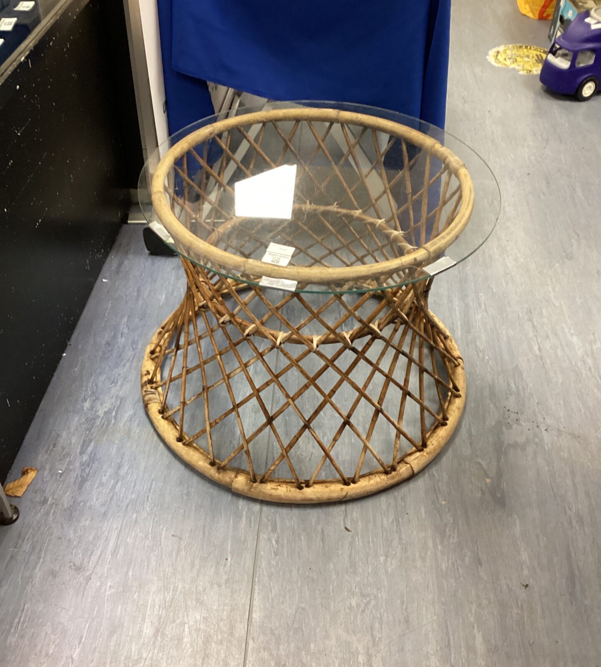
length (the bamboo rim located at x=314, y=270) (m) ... 0.5
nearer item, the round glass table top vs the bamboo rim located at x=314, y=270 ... bamboo rim
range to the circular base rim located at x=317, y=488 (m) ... 1.5
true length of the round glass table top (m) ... 0.6
